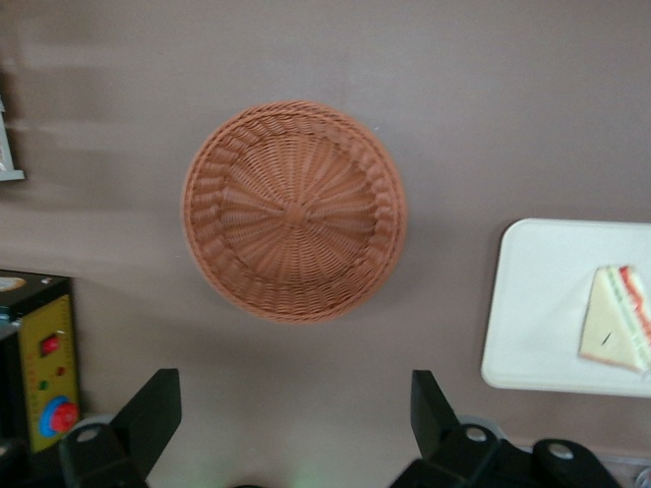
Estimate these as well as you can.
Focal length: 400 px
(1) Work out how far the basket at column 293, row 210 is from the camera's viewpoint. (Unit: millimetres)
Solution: About 551mm.
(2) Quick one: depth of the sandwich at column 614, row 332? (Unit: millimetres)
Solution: 579mm or so.
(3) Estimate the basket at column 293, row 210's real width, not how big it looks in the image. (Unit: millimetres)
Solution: My estimate is 290mm.
